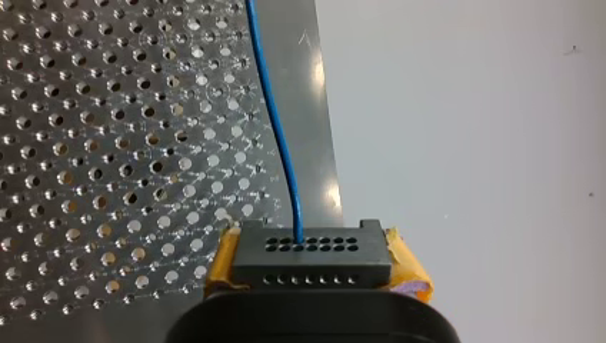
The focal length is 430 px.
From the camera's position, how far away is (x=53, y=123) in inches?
11.59

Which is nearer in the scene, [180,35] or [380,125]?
[180,35]

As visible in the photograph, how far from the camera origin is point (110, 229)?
302 millimetres

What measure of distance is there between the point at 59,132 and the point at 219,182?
0.366ft

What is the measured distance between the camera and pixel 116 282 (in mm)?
302

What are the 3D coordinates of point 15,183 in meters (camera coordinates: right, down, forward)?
(-0.194, 0.000, 0.289)

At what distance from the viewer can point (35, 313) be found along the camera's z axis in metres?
0.292

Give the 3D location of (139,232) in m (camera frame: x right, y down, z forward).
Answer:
(-0.117, 0.034, 0.304)

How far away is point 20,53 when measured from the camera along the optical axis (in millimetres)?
289

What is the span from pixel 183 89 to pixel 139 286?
14.4cm

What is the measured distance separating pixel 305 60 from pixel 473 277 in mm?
261

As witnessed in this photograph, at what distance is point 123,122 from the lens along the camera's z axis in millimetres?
302

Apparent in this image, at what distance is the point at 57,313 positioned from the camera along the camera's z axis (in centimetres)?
29.4

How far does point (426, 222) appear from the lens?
1.336ft

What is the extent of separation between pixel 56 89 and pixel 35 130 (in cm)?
3.1
